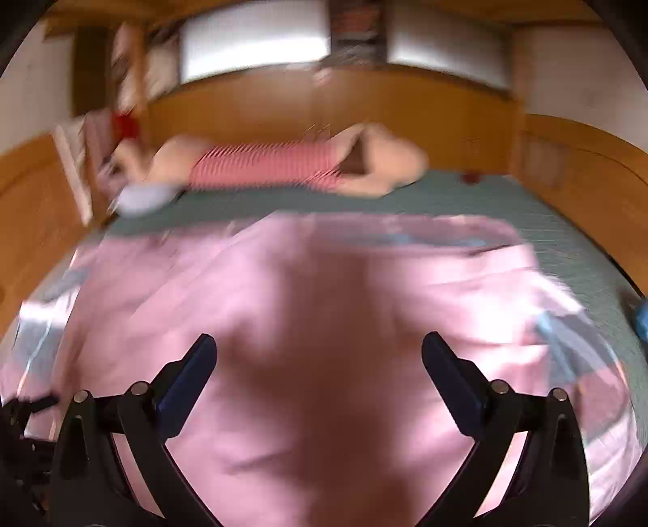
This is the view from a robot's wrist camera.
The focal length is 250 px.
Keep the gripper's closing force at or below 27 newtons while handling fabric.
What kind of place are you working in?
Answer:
It looks like a bed or sleeping area surrounded by wooden panels.
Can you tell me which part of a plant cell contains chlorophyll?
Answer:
The chloroplast
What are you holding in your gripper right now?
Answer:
Nothing
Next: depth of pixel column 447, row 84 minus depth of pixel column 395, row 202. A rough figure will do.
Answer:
Approximately 5 inches.
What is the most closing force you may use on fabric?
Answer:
You may use at most 27 newtons.
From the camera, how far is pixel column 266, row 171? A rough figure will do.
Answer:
The depth is 31 inches.
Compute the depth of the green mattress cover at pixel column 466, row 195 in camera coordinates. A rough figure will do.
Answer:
That's 30 inches.
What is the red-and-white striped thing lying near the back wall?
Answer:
It looks like a doll or figure in a striped outfit, lying down.
